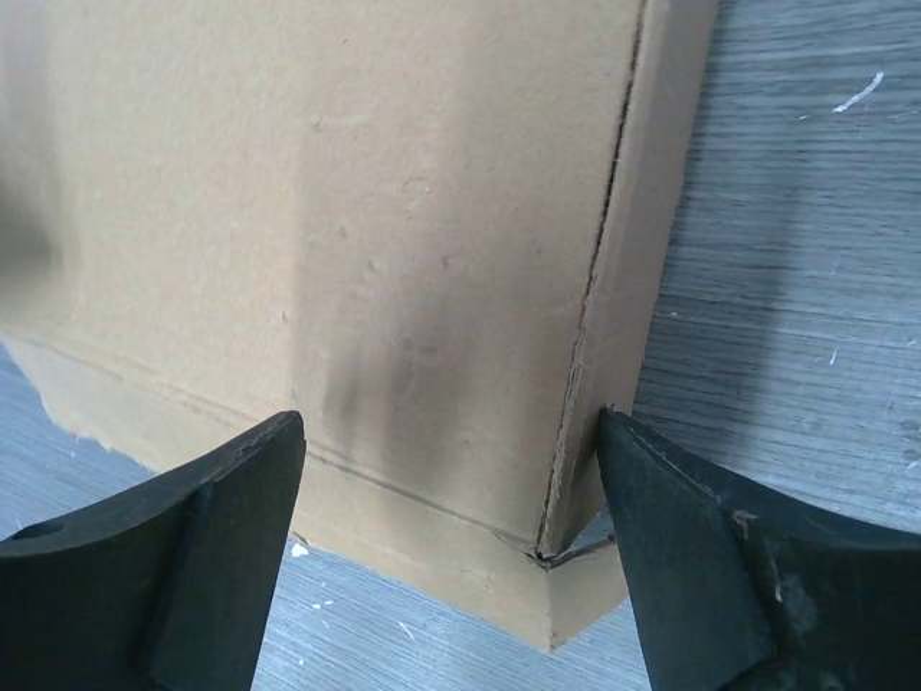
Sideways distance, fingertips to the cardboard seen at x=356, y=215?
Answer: left: 2.3 centimetres
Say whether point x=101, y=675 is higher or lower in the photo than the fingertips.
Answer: lower
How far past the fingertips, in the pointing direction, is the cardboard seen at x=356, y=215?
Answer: approximately 3.8 centimetres
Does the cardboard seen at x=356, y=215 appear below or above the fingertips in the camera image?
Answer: above
